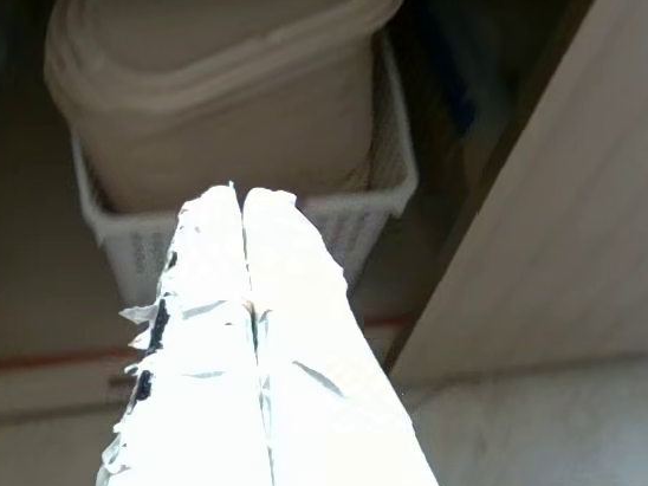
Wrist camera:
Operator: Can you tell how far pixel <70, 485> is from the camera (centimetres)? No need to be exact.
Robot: About 72 centimetres.
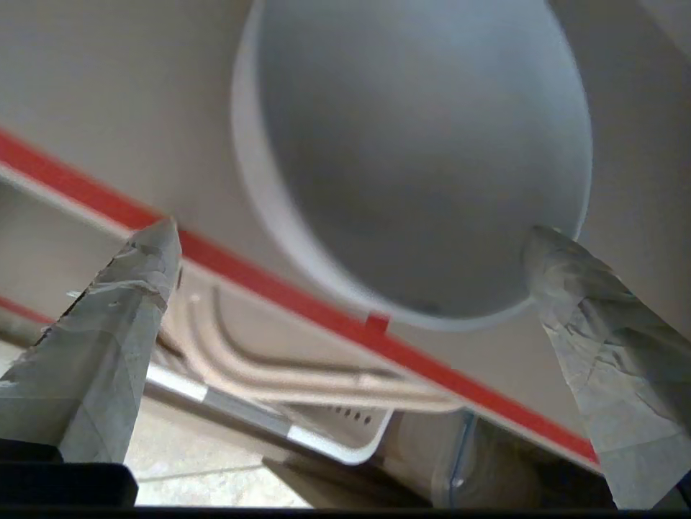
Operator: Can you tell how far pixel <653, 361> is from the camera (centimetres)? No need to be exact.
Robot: About 9 centimetres.
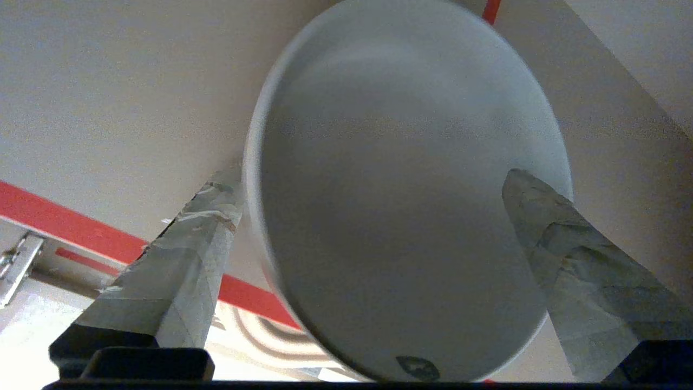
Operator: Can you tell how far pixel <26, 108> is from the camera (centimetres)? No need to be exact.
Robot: About 10 centimetres.
